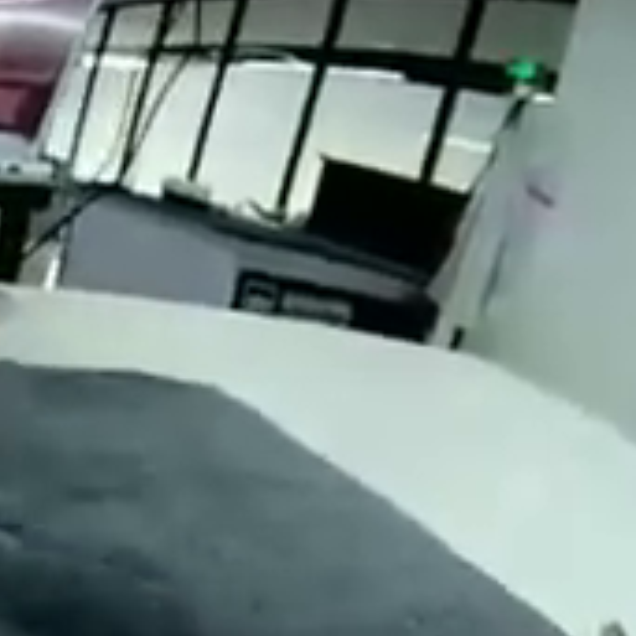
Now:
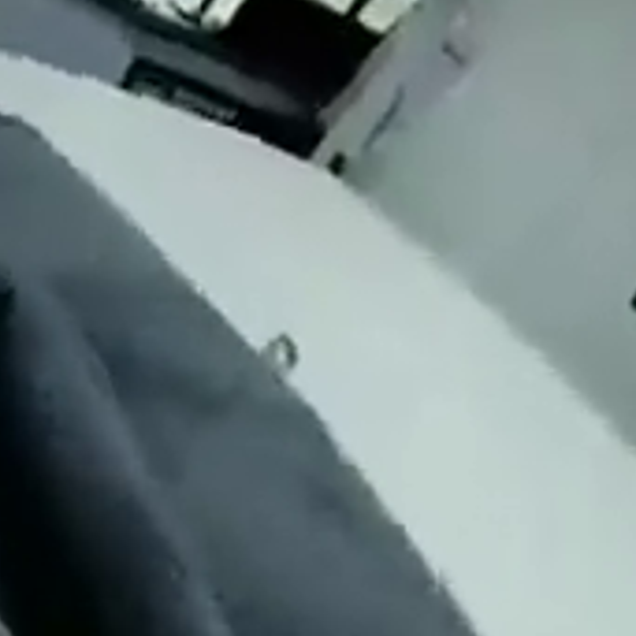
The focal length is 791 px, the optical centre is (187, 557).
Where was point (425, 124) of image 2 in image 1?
[531, 275]
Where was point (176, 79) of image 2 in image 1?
[284, 285]
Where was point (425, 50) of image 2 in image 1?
[512, 199]
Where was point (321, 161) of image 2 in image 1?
[444, 341]
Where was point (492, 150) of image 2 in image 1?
[602, 285]
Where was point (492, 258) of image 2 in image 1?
[630, 398]
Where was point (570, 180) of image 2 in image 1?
out of view
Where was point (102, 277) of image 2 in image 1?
[420, 603]
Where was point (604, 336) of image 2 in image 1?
out of view
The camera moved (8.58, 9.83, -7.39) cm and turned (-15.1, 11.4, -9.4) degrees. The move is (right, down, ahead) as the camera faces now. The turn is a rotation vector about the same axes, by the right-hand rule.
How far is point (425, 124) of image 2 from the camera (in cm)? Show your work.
In image 1: (531, 275)
Lens distortion: too large to triangulate
Estimated depth ~ 256.3 cm
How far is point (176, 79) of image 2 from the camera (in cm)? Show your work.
In image 1: (284, 285)
Lens distortion: too large to triangulate
Estimated depth ~ 227.4 cm
